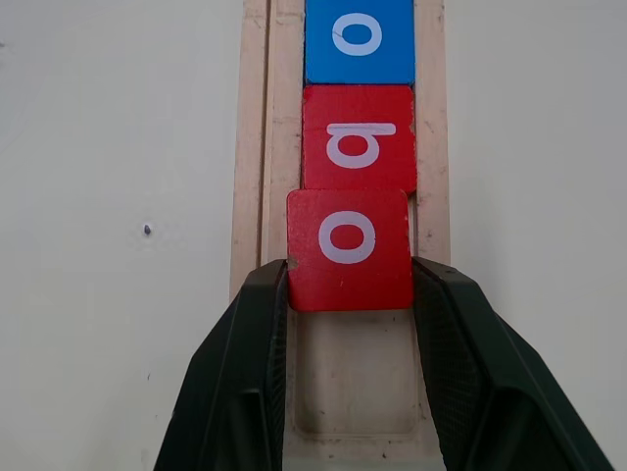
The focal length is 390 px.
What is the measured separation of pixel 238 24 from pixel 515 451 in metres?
0.126

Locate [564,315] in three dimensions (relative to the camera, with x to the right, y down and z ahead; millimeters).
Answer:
(76, 23, 113)

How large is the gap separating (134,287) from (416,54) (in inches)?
4.29

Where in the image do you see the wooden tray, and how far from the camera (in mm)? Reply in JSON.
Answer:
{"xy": [263, 147], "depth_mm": 114}

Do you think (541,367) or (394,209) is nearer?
(541,367)

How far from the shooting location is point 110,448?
10.6 centimetres

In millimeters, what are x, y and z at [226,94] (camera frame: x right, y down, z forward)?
(-24, -42, 114)

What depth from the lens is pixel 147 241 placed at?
11.3cm

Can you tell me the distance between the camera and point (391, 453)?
0.099m

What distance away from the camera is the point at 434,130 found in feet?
0.373

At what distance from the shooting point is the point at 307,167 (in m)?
0.103

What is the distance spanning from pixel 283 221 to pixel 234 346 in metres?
0.052

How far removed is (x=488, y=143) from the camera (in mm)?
114

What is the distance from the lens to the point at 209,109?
114 millimetres

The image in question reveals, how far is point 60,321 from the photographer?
11.1 cm

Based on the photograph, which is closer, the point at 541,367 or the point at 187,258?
the point at 541,367

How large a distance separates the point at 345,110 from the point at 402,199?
0.031 meters
